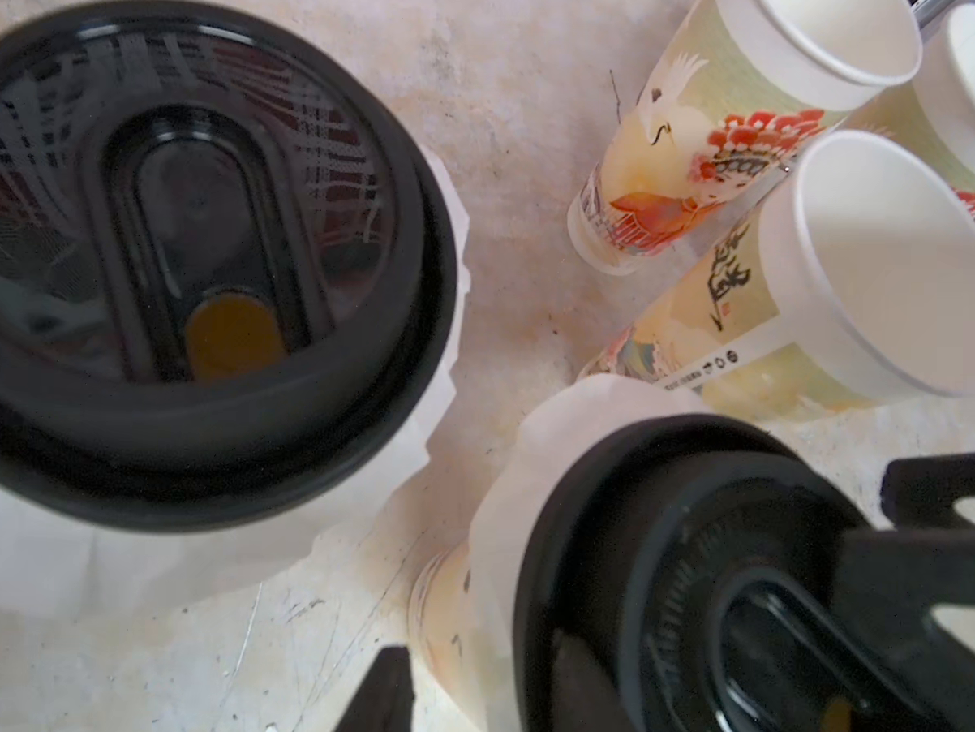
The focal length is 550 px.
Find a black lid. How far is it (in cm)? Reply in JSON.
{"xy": [212, 195], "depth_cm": 8.5}
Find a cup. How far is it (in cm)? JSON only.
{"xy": [796, 36], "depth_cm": 19.4}
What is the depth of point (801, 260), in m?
0.158
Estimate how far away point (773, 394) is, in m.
0.189
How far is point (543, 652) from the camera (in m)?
0.098
